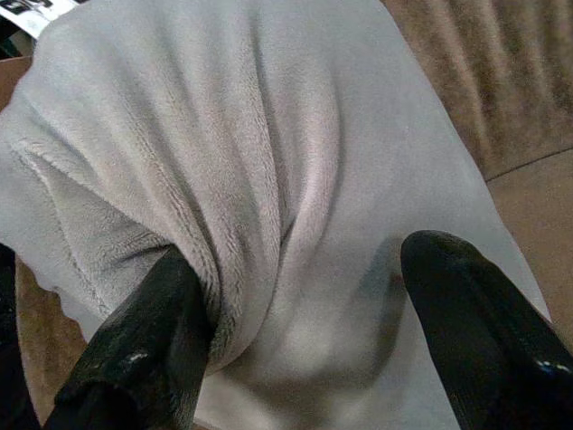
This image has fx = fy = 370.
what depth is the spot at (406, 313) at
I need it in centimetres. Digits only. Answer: 11.7
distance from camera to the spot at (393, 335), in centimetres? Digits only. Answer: 11.6
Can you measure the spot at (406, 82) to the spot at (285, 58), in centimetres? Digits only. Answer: 6.1
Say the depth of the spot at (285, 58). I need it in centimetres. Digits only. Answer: 10.4
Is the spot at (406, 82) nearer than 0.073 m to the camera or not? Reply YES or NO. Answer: NO
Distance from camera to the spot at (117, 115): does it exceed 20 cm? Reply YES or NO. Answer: NO
